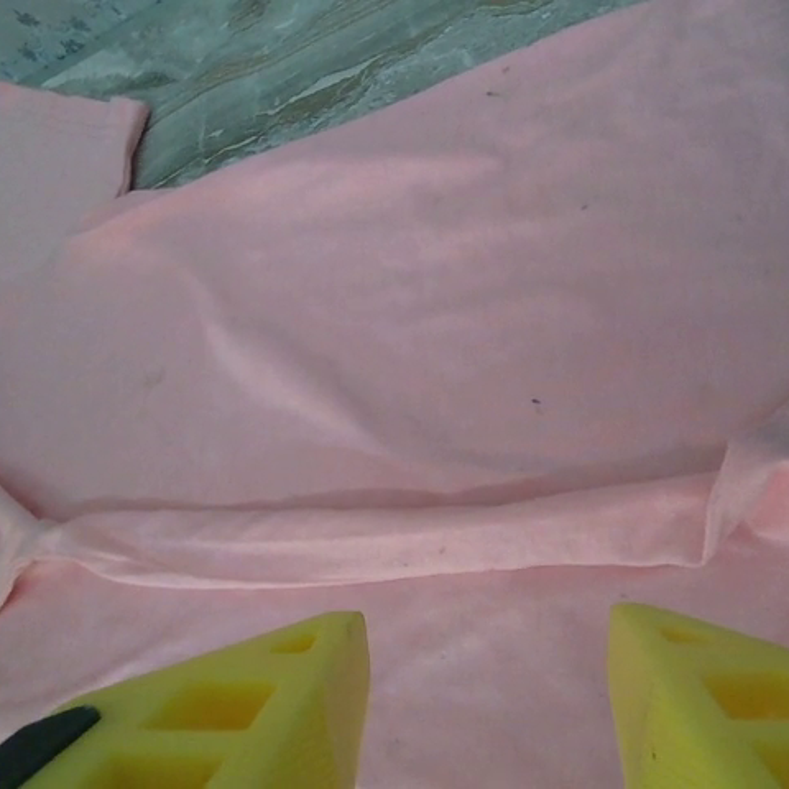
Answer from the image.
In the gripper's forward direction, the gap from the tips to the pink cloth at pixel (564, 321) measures 0.16 m.
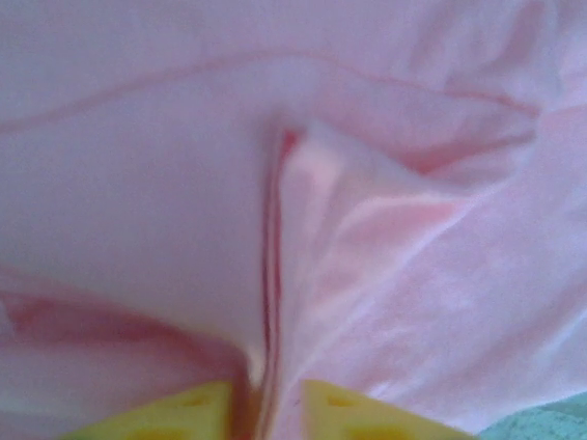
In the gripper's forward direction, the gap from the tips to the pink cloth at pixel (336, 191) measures 0.03 m.
